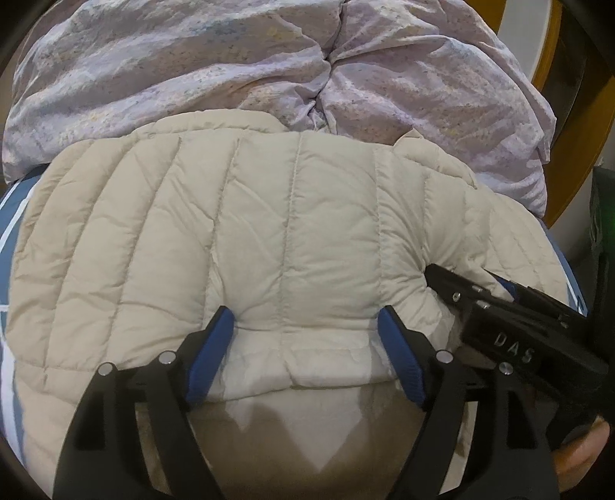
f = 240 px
**Question:** How far is the spot at column 238, row 204 from where the picture was taken? Answer in cm.
**Answer:** 12.8 centimetres

**Question:** How far is the spot at column 305, row 166 from where the picture was taken? Answer in cm.
**Answer:** 13.7 centimetres

**Question:** How far is the spot at column 240, row 88 from where the picture was taken? Answer in cm.
**Answer:** 20.9 centimetres

**Question:** How far is the spot at column 239, row 318 from where the picture was taken? Answer in cm.
**Answer:** 10.9 centimetres

**Question:** How far is the spot at column 200, row 254 from where the picture was taken? Answer in cm.
**Answer:** 11.8 centimetres

**Question:** How far is the spot at column 287, row 337 from where the picture was taken? Answer in cm.
**Answer:** 10.5 centimetres

